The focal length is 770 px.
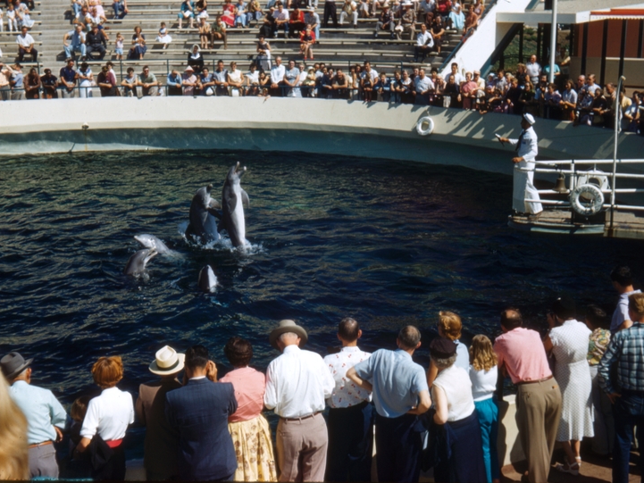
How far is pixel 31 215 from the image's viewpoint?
18.8 metres

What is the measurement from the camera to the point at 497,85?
22403mm

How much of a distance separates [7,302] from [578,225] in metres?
10.5

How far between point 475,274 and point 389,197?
580cm

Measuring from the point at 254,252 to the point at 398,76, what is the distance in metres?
10.3

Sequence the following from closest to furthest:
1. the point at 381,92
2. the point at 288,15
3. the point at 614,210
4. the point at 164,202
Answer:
the point at 614,210 → the point at 164,202 → the point at 381,92 → the point at 288,15

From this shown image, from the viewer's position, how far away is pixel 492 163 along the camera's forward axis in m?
23.1

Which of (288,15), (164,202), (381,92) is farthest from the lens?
(288,15)

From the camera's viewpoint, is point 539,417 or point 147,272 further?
point 147,272

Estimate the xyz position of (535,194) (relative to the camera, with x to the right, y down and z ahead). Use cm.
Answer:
(427, -95, 1543)

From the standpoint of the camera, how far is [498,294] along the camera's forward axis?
13.7m

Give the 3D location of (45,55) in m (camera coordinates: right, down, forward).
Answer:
(-10.42, -6.99, 29.05)

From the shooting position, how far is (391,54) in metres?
26.5

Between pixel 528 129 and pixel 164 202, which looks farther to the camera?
pixel 164 202

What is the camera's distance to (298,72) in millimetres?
25641

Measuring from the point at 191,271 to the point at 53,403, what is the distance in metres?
9.29

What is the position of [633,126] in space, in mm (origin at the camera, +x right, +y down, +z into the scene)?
(7486, -2767, 18527)

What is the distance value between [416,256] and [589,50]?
16.5 m

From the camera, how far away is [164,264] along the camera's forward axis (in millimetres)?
15471

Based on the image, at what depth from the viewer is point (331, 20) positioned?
2900cm

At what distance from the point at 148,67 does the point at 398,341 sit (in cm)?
2336

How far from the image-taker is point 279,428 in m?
6.38

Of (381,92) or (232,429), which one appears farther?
(381,92)
